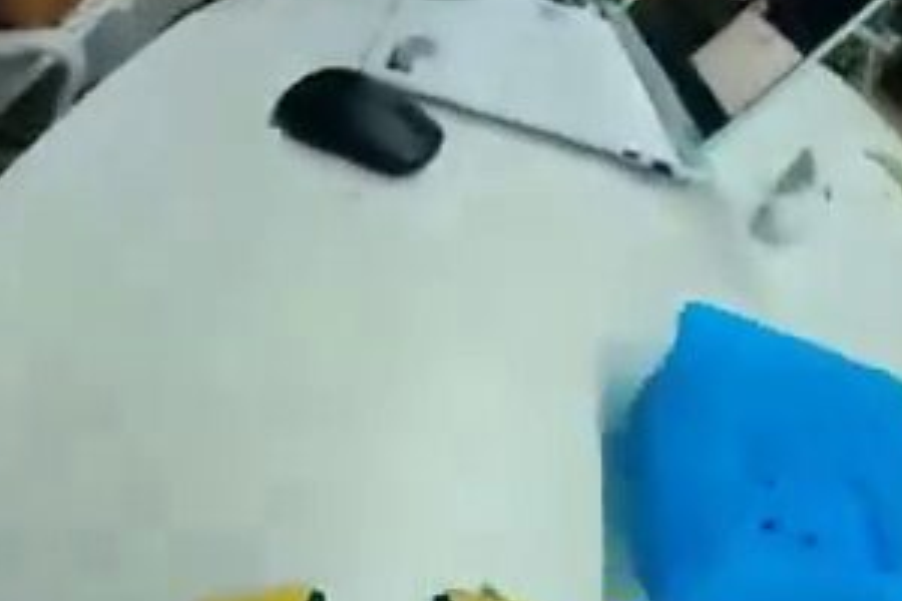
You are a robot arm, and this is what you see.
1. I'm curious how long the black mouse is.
9.3 centimeters
